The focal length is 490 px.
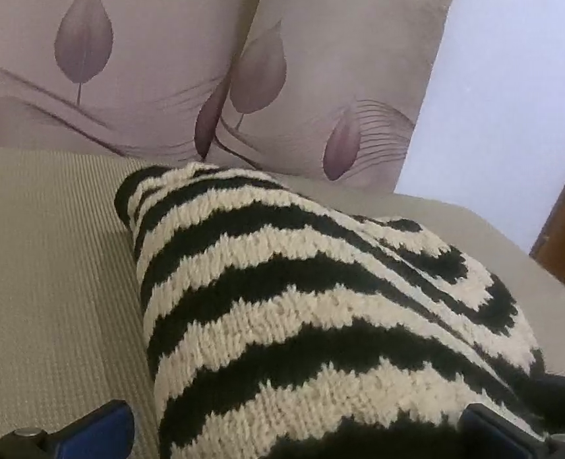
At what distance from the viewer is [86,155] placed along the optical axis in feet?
1.403

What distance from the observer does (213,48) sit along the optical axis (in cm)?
43.6

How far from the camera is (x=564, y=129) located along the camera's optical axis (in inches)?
26.75

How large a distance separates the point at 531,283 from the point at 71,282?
0.423m

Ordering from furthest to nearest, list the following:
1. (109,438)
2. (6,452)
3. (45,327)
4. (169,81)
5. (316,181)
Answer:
(316,181) > (169,81) > (45,327) > (109,438) > (6,452)

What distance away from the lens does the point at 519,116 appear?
633 mm

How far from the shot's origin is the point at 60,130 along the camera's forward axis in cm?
41.0

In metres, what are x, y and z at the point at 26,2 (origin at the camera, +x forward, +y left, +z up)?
(0.338, 0.217, 0.198)

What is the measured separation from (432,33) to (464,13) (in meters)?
0.060

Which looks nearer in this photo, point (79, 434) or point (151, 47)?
point (79, 434)

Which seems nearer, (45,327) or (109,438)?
(109,438)

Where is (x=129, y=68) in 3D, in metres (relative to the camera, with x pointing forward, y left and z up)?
(0.413, 0.140, 0.150)

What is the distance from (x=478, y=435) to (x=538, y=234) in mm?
796

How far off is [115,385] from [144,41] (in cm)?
32.9

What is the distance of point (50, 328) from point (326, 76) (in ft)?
1.242

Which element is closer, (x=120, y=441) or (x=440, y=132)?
(x=120, y=441)

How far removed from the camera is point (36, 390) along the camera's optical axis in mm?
170

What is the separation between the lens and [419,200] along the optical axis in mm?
627

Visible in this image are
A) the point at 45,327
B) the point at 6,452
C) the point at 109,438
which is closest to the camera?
the point at 6,452

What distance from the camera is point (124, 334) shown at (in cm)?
21.7

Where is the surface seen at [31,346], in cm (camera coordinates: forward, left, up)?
(19.4, 11.5, -5.0)

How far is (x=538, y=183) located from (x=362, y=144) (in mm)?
370

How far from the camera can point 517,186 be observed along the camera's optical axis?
71.0cm
